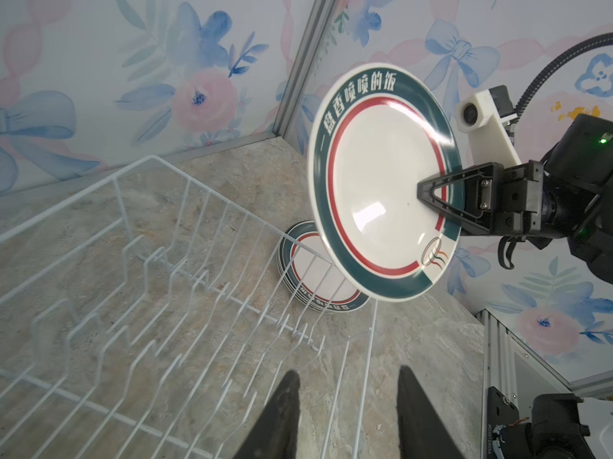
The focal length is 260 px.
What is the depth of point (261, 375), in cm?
33.2
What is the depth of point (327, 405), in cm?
35.1
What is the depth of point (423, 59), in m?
0.520
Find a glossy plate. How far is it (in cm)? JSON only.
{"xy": [380, 186], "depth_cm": 22.3}
